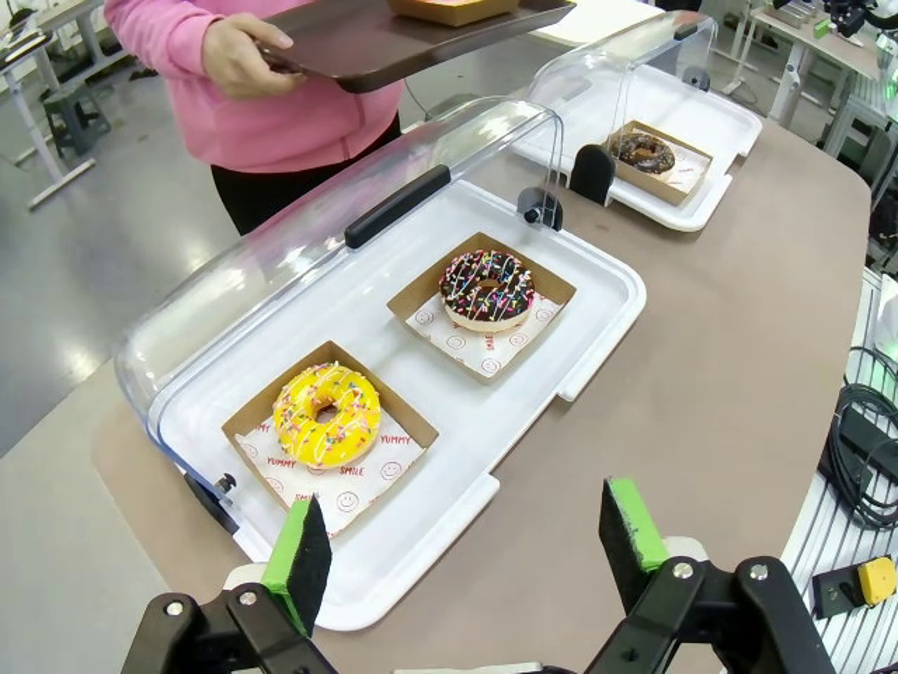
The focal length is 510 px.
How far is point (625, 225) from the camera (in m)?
0.603
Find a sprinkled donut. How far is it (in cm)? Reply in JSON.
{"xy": [484, 287], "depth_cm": 48.6}
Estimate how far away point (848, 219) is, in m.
0.643
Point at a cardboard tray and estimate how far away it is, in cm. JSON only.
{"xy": [254, 413], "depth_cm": 43.2}
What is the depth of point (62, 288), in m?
1.776
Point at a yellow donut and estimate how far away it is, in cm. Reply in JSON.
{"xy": [331, 443], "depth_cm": 40.2}
